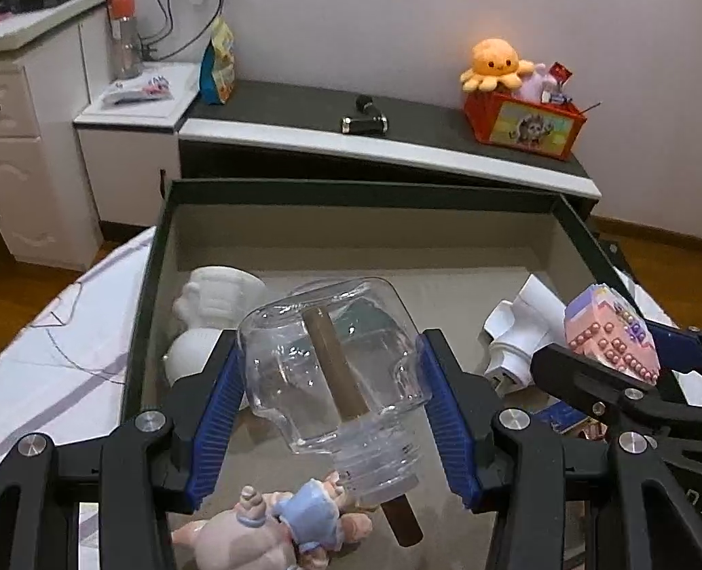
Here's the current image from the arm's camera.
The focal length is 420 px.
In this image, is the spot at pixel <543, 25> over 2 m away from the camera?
No.
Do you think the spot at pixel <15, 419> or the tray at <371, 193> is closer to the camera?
The spot at pixel <15, 419>.
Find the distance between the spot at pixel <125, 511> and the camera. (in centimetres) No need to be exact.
About 6 cm.
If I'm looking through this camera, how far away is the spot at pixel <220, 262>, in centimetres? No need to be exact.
About 26 cm.
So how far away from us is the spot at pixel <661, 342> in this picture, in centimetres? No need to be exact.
About 15 cm.
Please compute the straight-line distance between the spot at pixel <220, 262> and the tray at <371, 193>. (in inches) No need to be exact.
About 4 in.
